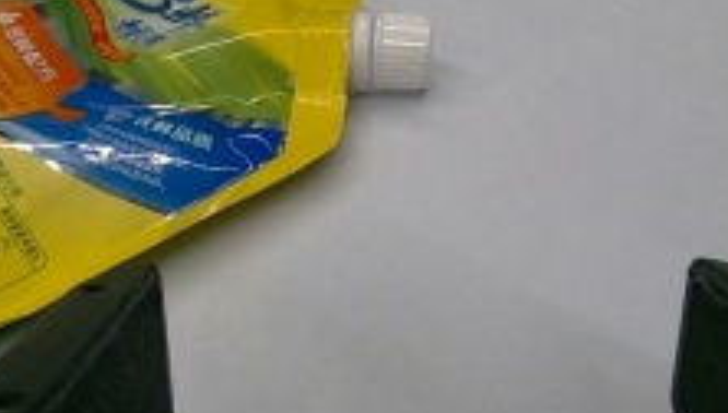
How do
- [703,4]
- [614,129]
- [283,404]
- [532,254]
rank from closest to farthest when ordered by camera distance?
[283,404], [532,254], [614,129], [703,4]

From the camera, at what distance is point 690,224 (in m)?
0.17

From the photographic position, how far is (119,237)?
16.1cm

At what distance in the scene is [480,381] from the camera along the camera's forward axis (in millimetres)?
145

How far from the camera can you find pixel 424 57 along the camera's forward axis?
0.20 meters

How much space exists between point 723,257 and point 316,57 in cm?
11.6

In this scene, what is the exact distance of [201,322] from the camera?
154mm

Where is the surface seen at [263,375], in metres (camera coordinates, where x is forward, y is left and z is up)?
(0.146, 0.021, -0.035)

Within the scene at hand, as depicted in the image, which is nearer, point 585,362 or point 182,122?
point 585,362

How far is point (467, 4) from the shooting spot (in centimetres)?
23.3

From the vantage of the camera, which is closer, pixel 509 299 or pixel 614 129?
pixel 509 299

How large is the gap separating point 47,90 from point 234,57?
1.94 inches

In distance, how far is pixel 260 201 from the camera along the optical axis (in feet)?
0.58

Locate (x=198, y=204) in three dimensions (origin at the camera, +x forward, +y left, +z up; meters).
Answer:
(0.167, 0.039, 0.000)

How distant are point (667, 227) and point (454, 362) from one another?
66mm

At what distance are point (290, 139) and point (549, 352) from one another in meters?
0.08

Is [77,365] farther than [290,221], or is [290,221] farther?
[290,221]

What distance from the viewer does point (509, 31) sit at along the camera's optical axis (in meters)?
0.22

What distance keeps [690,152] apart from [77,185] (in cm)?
15.5

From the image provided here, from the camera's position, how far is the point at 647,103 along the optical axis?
20.2 centimetres

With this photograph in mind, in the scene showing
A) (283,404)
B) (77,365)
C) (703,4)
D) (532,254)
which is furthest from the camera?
(703,4)

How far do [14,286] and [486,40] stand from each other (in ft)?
0.48

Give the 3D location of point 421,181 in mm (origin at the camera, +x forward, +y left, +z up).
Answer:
(182, -14, 6)
